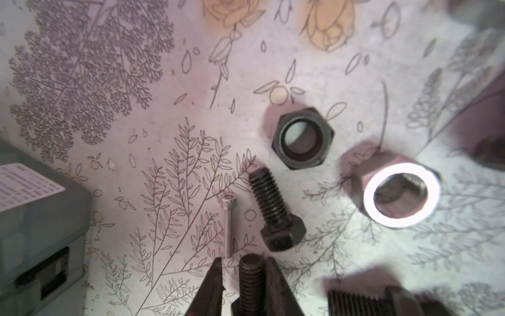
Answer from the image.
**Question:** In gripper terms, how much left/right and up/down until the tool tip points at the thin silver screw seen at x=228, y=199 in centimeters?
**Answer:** left: 0.9; up: 3.6

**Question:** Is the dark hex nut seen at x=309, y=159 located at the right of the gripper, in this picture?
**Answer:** yes

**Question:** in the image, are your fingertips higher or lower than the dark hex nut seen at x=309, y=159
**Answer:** lower

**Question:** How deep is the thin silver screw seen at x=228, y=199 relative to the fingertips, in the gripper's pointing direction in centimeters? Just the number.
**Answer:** 0.5

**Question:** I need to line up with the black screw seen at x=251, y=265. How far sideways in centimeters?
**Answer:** right: 0.2

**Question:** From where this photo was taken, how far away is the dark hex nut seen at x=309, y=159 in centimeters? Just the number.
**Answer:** 6.4

